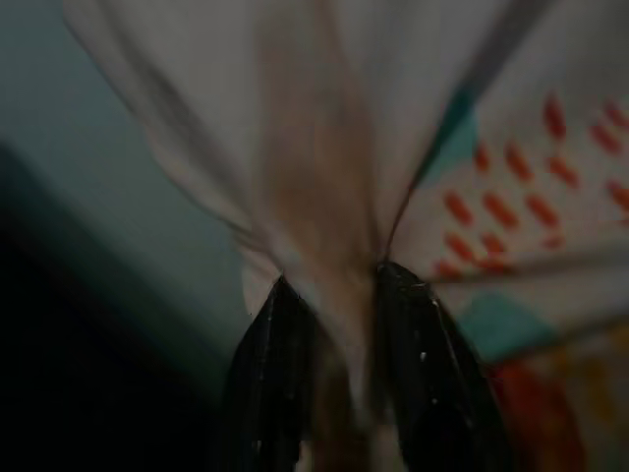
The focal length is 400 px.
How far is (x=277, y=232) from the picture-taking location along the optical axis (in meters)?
0.079

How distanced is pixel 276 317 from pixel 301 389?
0.015 metres

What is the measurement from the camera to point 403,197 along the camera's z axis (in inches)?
3.85

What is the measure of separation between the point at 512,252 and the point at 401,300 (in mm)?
34

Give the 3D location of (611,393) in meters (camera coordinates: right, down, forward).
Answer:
(0.066, 0.036, 0.090)

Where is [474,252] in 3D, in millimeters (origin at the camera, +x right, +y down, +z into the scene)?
(38, 4, 98)

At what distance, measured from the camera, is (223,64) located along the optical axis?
0.082m

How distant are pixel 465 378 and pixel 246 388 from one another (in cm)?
3.9

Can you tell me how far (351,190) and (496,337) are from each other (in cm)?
5.0

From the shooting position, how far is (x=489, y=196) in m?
0.097

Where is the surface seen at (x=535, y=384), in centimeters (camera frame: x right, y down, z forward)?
(5.0, 3.5, 9.2)

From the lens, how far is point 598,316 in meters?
0.088

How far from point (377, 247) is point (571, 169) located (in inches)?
1.89

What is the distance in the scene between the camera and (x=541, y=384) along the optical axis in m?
0.092

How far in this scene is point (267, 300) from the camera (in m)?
0.081

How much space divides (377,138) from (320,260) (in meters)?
0.033

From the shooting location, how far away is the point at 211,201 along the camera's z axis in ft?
0.293

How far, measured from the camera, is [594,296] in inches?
3.48
